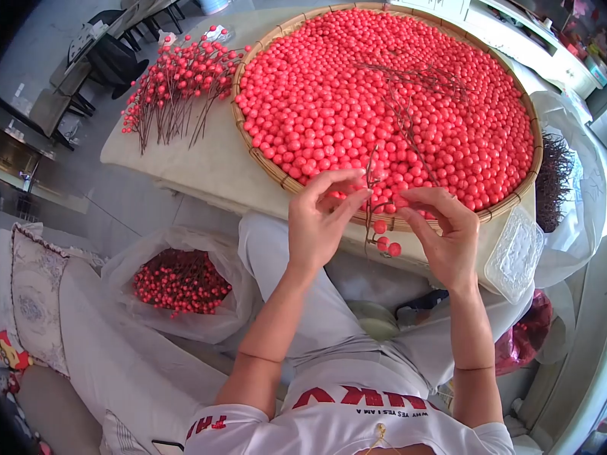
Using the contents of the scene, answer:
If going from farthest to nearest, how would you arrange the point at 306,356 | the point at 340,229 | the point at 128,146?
the point at 128,146 > the point at 306,356 > the point at 340,229

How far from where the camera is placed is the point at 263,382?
247 mm

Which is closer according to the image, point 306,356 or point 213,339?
point 306,356

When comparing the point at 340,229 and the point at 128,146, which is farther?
the point at 128,146

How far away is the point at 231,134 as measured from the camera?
1.500 feet

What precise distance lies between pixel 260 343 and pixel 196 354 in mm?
541

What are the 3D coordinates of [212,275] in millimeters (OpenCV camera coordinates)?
(-339, 177, 806)

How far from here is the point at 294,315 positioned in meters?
0.28

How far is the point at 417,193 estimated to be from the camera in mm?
209

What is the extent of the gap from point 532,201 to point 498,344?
45.5cm

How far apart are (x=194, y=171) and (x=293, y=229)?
324 millimetres

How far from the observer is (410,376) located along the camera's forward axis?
35.4 cm

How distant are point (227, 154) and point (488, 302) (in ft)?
2.22

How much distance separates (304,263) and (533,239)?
0.45 meters

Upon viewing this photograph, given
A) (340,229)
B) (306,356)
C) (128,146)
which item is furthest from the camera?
(128,146)

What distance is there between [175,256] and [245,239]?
19.16 inches

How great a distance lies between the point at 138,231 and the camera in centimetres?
112.3

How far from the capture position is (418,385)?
1.101ft

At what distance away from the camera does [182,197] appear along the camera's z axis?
105.2 cm

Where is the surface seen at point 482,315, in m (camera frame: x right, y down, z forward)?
(0.227, 0.113, 0.215)

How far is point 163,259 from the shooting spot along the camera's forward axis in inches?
30.81

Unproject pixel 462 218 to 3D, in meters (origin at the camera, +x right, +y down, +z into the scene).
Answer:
(0.146, -0.009, 0.179)
